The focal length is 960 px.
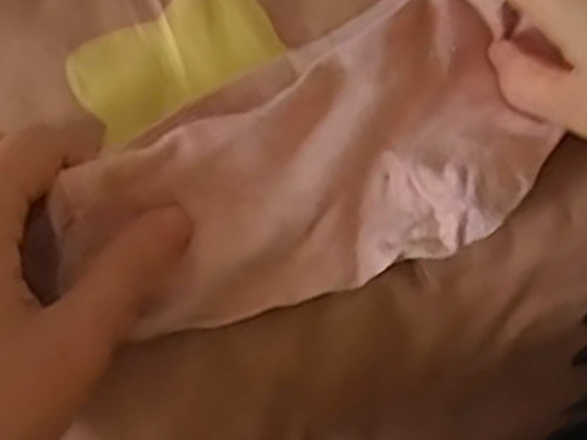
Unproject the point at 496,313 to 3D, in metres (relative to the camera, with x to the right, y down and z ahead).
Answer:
(0.076, 0.035, 0.354)

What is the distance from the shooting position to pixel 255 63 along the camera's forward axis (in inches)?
14.32

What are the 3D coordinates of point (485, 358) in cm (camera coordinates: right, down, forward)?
(7.5, 5.4, 37.2)

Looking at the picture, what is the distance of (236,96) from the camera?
0.34 meters

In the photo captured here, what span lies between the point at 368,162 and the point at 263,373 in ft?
0.27

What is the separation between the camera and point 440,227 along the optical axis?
31.9 cm

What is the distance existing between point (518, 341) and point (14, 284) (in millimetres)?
198

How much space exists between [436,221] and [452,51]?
6.9 centimetres

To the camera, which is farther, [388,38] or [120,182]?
[388,38]

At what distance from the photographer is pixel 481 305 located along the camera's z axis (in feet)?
1.15

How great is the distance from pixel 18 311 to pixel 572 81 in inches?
7.41

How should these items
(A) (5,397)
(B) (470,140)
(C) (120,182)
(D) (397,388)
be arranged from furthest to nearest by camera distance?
(D) (397,388) → (B) (470,140) → (C) (120,182) → (A) (5,397)

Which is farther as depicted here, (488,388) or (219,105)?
(488,388)

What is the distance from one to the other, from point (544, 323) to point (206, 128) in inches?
6.18

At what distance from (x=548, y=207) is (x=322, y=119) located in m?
0.09

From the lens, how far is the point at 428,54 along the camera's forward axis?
1.128ft

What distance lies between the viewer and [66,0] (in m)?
0.38

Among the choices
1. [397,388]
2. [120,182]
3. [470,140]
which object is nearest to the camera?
[120,182]

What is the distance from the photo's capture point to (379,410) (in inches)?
14.57

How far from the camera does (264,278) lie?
0.32m

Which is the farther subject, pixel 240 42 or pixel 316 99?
pixel 240 42

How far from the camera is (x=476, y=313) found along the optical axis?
13.81 inches

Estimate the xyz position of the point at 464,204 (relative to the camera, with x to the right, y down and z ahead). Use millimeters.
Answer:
(56, -5, 313)
